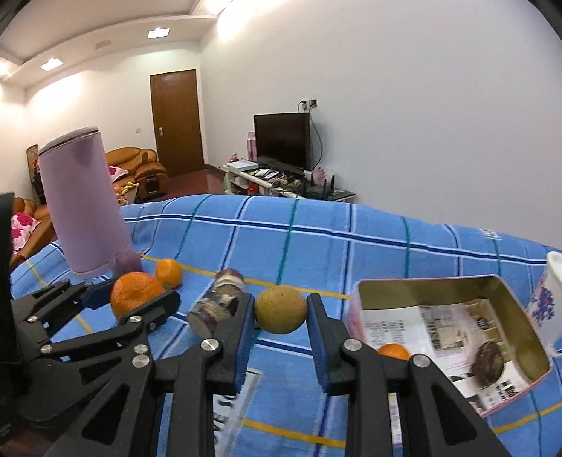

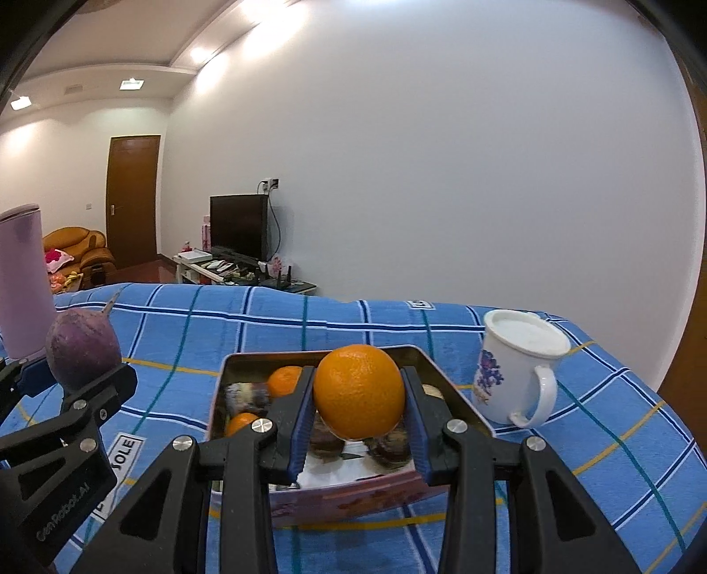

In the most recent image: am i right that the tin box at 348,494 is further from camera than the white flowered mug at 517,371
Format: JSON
{"estimate": false}
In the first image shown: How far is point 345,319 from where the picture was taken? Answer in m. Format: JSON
{"estimate_m": 0.22}
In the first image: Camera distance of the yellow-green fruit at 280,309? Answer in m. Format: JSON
{"estimate_m": 0.10}
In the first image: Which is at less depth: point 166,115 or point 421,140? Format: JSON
{"estimate": "point 421,140"}
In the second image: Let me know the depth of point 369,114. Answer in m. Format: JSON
{"estimate_m": 1.18}
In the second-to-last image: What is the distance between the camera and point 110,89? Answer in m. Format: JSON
{"estimate_m": 2.70}
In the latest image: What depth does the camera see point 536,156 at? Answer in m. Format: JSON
{"estimate_m": 0.81}
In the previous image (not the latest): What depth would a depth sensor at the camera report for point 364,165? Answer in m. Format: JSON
{"estimate_m": 1.41}
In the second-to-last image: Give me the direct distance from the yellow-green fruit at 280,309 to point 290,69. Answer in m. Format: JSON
{"estimate_m": 2.11}
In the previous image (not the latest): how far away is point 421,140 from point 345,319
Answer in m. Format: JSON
{"estimate_m": 1.21}
